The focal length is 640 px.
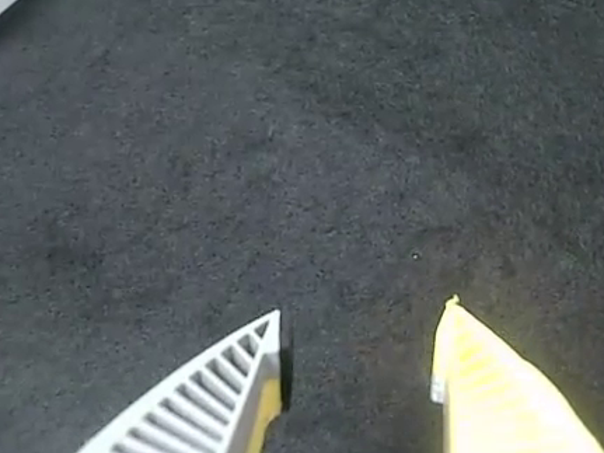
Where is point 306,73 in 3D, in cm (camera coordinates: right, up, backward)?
(0.1, 5.3, -22.3)

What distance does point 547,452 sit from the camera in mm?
87

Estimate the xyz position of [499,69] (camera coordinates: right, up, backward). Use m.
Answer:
(0.069, 0.055, -0.223)

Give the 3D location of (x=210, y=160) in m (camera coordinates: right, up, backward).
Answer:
(-0.029, 0.021, -0.207)

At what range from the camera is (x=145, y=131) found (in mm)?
212

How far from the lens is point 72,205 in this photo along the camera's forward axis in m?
0.199

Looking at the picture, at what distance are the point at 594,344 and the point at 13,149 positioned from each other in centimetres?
18.7

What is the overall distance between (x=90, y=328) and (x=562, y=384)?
131mm

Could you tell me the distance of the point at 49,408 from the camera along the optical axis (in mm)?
171

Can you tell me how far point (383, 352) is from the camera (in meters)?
0.176

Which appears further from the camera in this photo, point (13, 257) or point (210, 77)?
point (210, 77)

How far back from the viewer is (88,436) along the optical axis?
6.58 inches

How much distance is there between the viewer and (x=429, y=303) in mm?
183

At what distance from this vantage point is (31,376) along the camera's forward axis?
175 millimetres

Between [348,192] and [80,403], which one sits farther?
[348,192]

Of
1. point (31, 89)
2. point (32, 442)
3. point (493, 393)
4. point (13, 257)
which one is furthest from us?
point (31, 89)

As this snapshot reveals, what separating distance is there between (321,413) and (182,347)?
0.042 m

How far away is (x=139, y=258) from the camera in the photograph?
0.191m

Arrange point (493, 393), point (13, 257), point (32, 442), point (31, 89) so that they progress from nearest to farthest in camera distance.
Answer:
point (493, 393) < point (32, 442) < point (13, 257) < point (31, 89)

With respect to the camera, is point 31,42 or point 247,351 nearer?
point 247,351

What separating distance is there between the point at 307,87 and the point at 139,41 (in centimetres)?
6.3

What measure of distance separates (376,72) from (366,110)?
0.017 m

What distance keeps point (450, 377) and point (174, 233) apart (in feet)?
0.361
